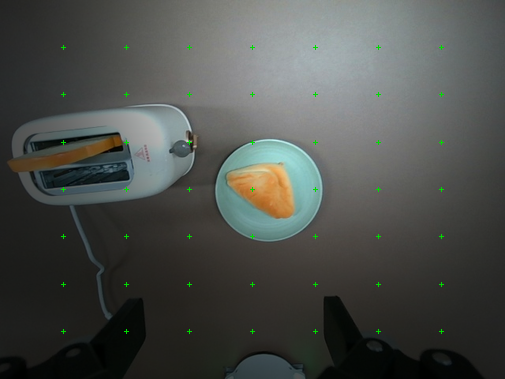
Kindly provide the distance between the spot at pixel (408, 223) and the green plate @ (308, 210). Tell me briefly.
They're about 20.7 centimeters apart.
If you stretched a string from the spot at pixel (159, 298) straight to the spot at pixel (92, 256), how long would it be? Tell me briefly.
Roughly 17.6 centimeters in a straight line.
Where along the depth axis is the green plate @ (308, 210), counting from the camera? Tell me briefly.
The depth is 59.0 centimeters.
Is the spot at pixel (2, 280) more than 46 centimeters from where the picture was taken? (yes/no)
yes
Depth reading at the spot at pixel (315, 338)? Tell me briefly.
It's 68.8 centimeters away.
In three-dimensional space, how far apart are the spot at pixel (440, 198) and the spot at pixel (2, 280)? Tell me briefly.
Around 94.0 centimeters, point to point.
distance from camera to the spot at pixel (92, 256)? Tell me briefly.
57.3 centimeters from the camera.
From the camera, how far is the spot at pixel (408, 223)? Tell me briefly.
60.7 centimeters.
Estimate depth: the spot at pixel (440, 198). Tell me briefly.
The depth is 59.1 centimeters.
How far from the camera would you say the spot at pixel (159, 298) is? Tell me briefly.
66.7 centimeters, roughly.
